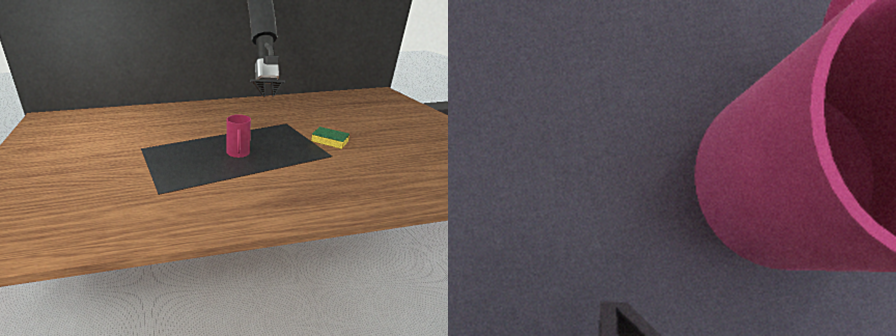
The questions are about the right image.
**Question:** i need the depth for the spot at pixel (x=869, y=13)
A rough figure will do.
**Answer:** 187 mm.

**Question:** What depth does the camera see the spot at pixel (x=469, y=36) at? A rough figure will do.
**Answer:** 254 mm, roughly.

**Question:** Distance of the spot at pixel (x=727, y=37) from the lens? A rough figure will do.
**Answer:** The camera is 274 mm from the spot at pixel (x=727, y=37).

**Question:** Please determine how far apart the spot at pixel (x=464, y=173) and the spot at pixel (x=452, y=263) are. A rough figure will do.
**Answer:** About 34 mm, straight-line.

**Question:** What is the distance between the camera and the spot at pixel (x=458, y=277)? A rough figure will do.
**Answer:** The spot at pixel (x=458, y=277) sits about 240 mm away.

